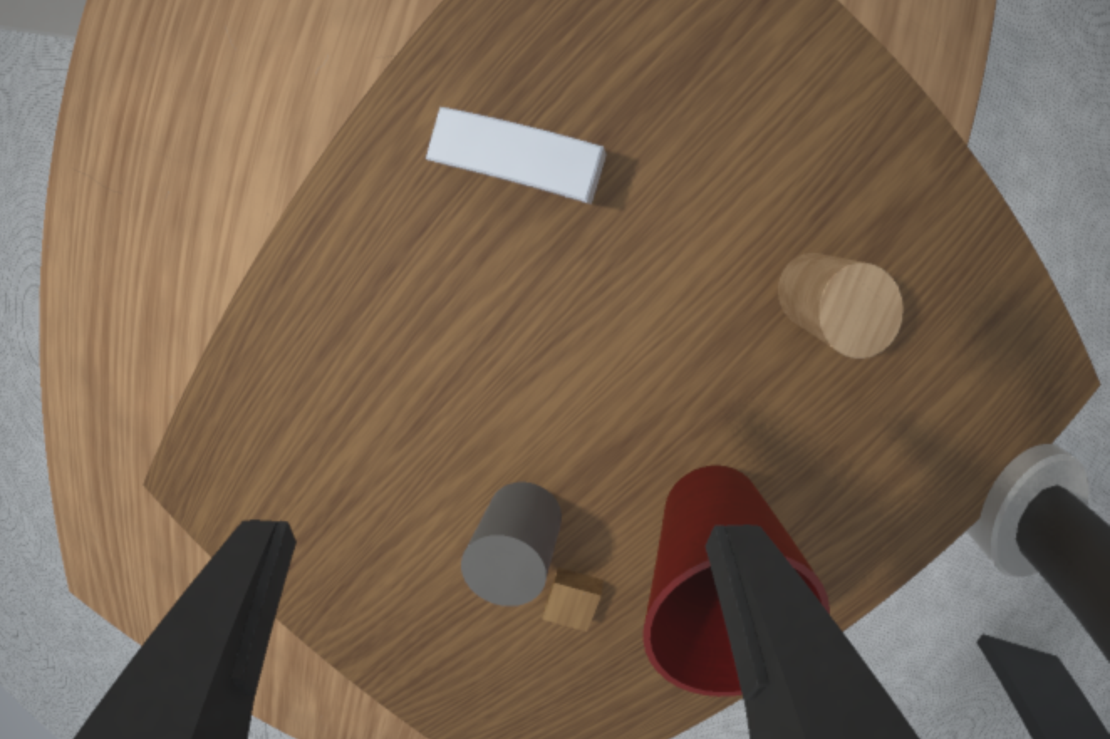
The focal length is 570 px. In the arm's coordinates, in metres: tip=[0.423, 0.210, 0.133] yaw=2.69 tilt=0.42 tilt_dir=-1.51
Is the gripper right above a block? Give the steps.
Block: at (517, 153)
Spot straight below the gripper: (588, 330)
Offset right in the picture ≈ -0.032 m
Offset up in the picture ≈ 0.088 m
Picture right, in the arm's axes = (cos(yaw), sin(yaw)) = (cos(2.69), sin(2.69)) = (-0.900, 0.436)
Picture up, in the arm's axes = (-sin(yaw), cos(yaw)) = (-0.436, -0.900)
Move = offset right × picture right + offset up × picture up = -0.032 × (-0.900, 0.436) + 0.088 × (-0.436, -0.900) = (-0.010, -0.093) m
Target = tip + move = (0.423, 0.210) + (-0.010, -0.093) = (0.413, 0.117) m
Length of the move = √((-0.010)² + (-0.093)²) = 0.094 m
Lined up (within 0.02 m)? 0.094 ≥ 0.02, so no
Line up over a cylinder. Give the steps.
Cylinder: at (513, 545)
Spot straight below the gripper: (588, 330)
Offset right in the picture ≈ -0.025 m
Offset up in the picture ≈ -0.095 m
Picture right, in the arm's axes = (cos(yaw), sin(yaw)) = (cos(2.69), sin(2.69)) = (-0.900, 0.436)
Picture up, in the arm's axes = (-sin(yaw), cos(yaw)) = (-0.436, -0.900)
Move = offset right × picture right + offset up × picture up = -0.025 × (-0.900, 0.436) + (-0.095) × (-0.436, -0.900) = (0.064, 0.075) m
Target = tip + move = (0.423, 0.210) + (0.064, 0.075) = (0.487, 0.285) m
Length of the move = √(0.064² + 0.075²) = 0.099 m
Lined up to begin with (within 0.02 m)? 0.099 ≥ 0.02, so no
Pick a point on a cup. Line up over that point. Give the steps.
Cup: at (695, 605)
Spot straight below the gripper: (588, 330)
Offset right in the picture ≈ 0.069 m
Offset up in the picture ≈ -0.127 m
Picture right, in the arm's axes = (cos(yaw), sin(yaw)) = (cos(2.69), sin(2.69)) = (-0.900, 0.436)
Picture up, in the arm's axes = (-sin(yaw), cos(yaw)) = (-0.436, -0.900)
Move = offset right × picture right + offset up × picture up = 0.069 × (-0.900, 0.436) + (-0.127) × (-0.436, -0.900) = (-0.007, 0.144) m
Target = tip + move = (0.423, 0.210) + (-0.007, 0.144) = (0.416, 0.354) m
Length of the move = √((-0.007)² + 0.144²) = 0.144 m
Lined up to begin with (within 0.02 m)? 0.144 ≥ 0.02, so no
